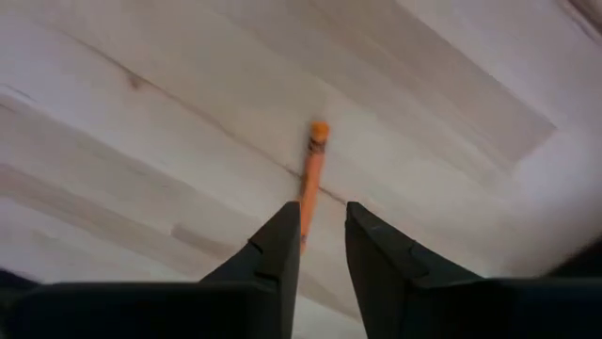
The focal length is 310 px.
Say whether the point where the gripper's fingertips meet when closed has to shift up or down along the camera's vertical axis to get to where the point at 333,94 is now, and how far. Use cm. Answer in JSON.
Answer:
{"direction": "up", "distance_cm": 5.3}

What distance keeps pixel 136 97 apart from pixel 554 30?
0.190 meters

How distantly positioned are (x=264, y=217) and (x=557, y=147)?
159mm

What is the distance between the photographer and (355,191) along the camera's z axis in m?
0.172

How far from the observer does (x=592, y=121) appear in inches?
5.73

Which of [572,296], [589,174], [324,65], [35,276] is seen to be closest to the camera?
[572,296]

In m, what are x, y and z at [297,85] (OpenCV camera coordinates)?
(-0.001, -0.038, 0.144)

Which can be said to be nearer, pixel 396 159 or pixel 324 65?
pixel 324 65

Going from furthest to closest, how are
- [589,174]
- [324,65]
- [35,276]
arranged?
[35,276]
[589,174]
[324,65]

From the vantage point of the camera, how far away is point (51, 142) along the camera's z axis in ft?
0.537

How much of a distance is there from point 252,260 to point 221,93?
0.335ft

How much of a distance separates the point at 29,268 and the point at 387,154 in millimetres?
255

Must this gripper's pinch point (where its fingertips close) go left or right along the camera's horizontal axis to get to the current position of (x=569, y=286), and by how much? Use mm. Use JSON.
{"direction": "right", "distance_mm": 22}

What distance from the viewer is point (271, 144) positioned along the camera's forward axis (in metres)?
0.160

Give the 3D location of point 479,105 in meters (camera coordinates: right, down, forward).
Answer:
(0.086, -0.029, 0.145)

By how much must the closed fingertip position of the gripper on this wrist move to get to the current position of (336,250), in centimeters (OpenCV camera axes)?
(1.3, 3.4, 8.5)

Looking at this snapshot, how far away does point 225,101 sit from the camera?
0.149 meters

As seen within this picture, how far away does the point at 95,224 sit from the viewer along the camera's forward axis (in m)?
0.192

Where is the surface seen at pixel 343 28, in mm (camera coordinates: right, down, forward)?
(19, -59, 131)

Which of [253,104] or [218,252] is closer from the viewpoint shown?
[253,104]

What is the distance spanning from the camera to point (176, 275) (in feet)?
0.695

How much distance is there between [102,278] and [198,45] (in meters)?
0.183

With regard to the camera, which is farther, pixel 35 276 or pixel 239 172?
pixel 35 276

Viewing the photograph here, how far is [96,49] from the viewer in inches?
5.47

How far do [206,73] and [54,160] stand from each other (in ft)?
0.345

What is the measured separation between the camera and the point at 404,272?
0.063 m

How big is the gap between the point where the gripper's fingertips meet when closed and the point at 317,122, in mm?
59
